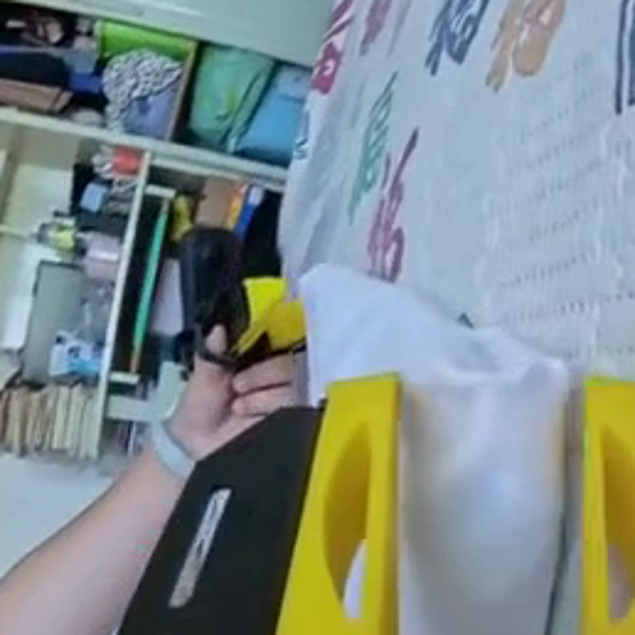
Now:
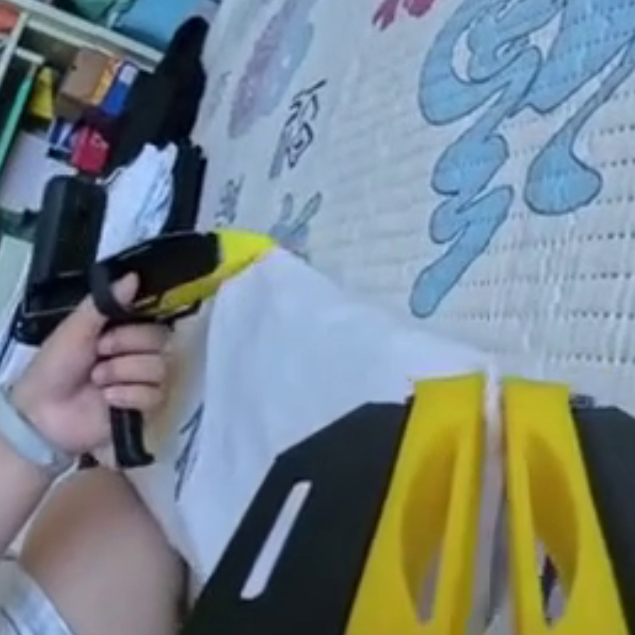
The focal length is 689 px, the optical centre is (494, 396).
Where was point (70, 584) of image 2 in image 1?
out of view
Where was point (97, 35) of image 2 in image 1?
[220, 163]
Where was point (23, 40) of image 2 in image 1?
[151, 178]
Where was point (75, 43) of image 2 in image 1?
[201, 173]
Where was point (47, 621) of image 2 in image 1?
out of view
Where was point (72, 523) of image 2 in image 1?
out of view
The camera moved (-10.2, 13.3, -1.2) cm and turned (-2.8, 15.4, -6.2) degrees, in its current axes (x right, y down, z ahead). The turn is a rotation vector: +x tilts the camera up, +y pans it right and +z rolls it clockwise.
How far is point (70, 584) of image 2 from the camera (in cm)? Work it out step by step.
In image 1: out of view, so can't triangulate
Estimated depth ≈ 44.9 cm
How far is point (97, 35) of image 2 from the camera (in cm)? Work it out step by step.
In image 1: (220, 163)
Lens distortion: too large to triangulate
Estimated depth ≈ 175.5 cm
